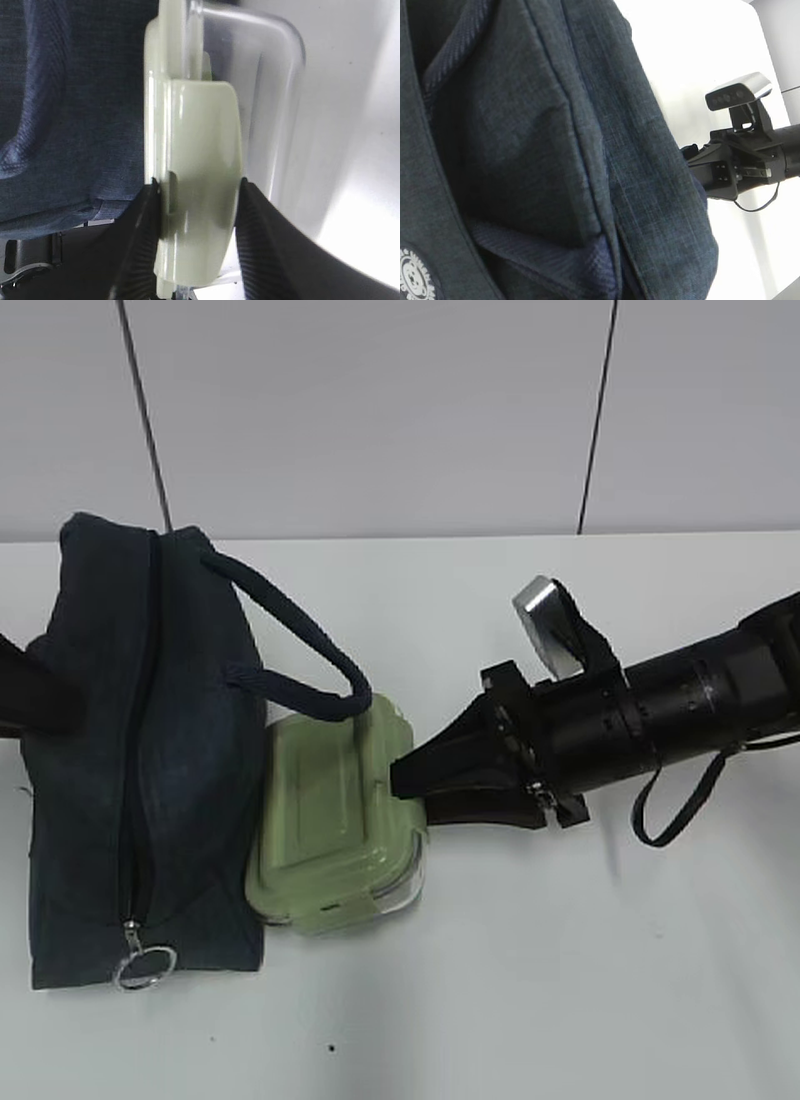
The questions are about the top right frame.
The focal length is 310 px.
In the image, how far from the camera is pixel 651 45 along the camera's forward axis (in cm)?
52.7

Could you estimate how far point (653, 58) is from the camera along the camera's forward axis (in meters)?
0.522

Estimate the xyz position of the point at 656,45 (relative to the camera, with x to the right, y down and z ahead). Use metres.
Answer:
(0.097, -0.164, 0.534)

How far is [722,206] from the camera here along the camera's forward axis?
537 mm

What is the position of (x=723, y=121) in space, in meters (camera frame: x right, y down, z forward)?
(0.240, -0.037, 0.600)

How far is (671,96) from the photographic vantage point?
0.527m

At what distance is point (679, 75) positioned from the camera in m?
0.553

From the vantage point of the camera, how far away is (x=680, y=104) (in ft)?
1.761

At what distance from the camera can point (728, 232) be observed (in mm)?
529

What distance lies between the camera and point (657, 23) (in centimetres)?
55.0

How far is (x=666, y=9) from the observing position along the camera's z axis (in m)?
0.575
